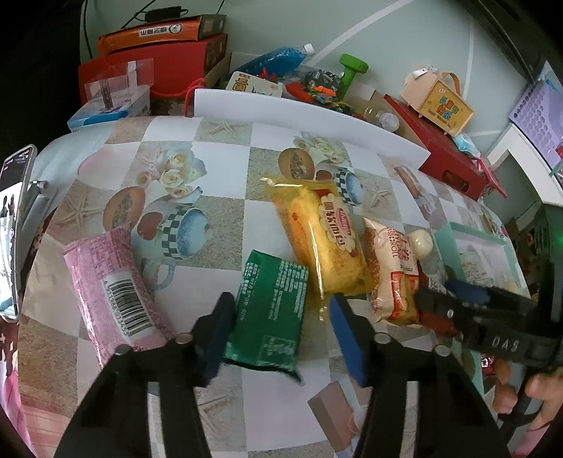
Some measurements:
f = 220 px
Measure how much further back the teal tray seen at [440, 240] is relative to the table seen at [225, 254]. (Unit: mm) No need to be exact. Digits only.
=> 73
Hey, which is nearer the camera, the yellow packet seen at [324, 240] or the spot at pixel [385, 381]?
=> spot at pixel [385, 381]
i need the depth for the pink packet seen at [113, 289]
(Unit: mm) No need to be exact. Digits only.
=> 91
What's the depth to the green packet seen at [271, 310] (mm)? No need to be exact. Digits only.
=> 120
